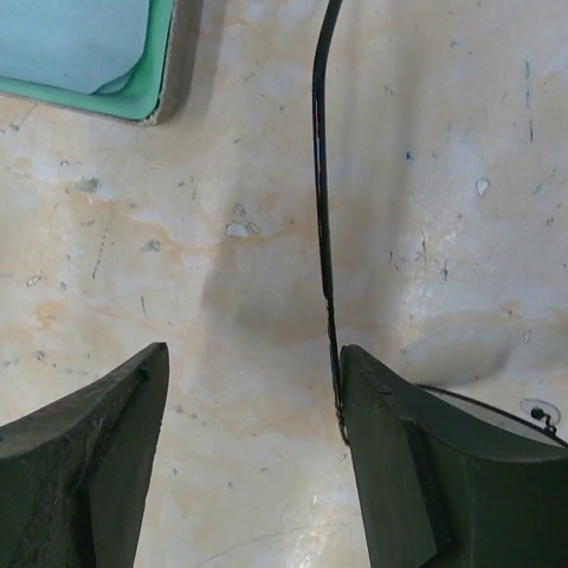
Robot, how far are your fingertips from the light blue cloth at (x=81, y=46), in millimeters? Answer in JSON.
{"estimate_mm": 115}
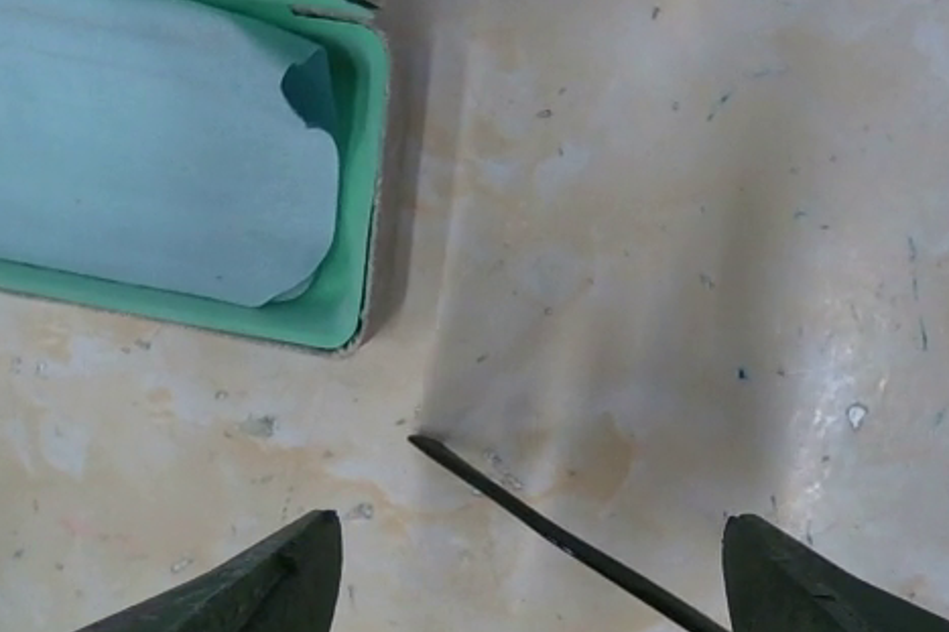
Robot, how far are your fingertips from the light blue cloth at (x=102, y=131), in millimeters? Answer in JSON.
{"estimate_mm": 124}
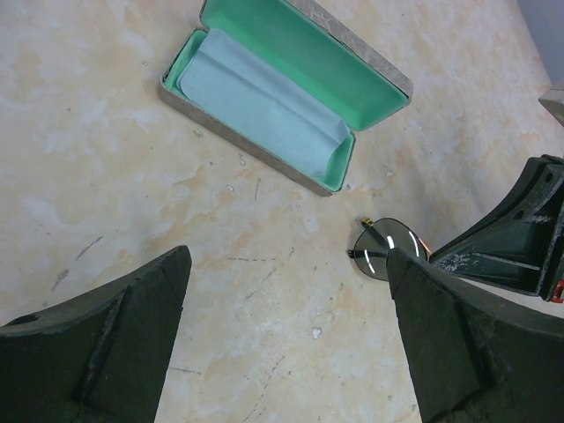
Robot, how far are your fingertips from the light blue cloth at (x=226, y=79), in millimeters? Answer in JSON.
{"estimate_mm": 177}
